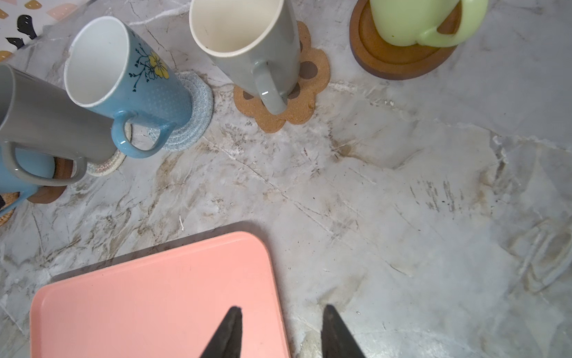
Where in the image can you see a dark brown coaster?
<48, 193>

